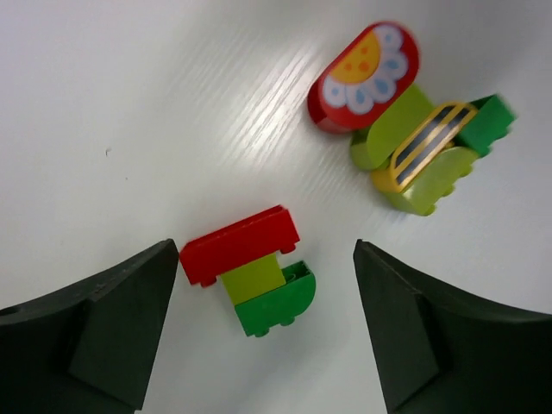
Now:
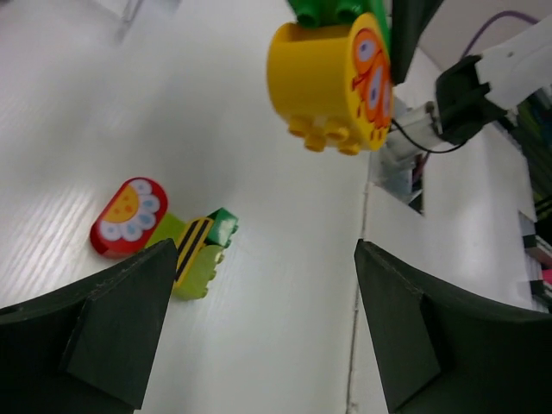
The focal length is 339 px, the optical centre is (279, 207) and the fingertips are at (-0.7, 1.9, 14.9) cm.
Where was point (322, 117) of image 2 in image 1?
out of view
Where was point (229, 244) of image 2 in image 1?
[488, 153]
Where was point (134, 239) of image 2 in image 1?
[361, 112]
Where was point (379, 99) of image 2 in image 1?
out of view
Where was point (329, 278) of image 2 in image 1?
out of view
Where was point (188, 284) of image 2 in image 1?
[413, 194]
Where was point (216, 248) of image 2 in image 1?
[466, 155]
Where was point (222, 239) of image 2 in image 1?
[479, 142]
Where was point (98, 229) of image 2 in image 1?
[320, 88]
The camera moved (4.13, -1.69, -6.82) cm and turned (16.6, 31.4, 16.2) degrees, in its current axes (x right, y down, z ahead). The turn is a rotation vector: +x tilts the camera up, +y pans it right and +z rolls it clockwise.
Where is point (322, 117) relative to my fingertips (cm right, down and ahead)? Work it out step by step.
In image 1: out of view, so can't triangulate
Depth by eye ≈ 12.4 cm
Right of the camera = (x − centre x) × depth / focal length = (322 − 279) × 12.4 / 339 = 1.6 cm
Down from the camera = (y − centre y) × depth / focal length = (117 − 207) × 12.4 / 339 = -3.3 cm
From the fingertips = (right, down, depth) − fingertips = (1.6, -3.3, 12.4) − (-0.7, 1.9, 14.9) = (2.3, -5.2, -2.5) cm
Is that point where the fingertips would close? no
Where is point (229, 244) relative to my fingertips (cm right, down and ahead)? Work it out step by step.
In image 1: (488, 153)
Lens distortion: small
With the camera's turn undone = (488, 153) rotated by (-16.6, -31.4, -16.2) degrees = (274, 230)
Disparity in x = 274 − 229 = 45 px
Pixels from centre = 274 − 279 = -5 px
Depth = (focal length × move right − pixels from centre × move ahead) / disparity = (339 × 4.13 − (-5) × (-6.82)) / 45 = (1400.07 − 34.1) / 45 = 1365.97 / 45 = 30.4 cm
Right of the camera = (x − centre x) × depth / focal length = (229 − 279) × 30.4 / 339 = -4.5 cm
Down from the camera = (y − centre y) × depth / focal length = (244 − 207) × 30.4 / 339 = 3.3 cm
From the fingertips = (right, down, depth) − fingertips = (-4.5, 3.3, 30.4) − (-0.7, 1.9, 14.9) = (-3.8, 1.4, 15.5) cm
Is that point where the fingertips would close? no
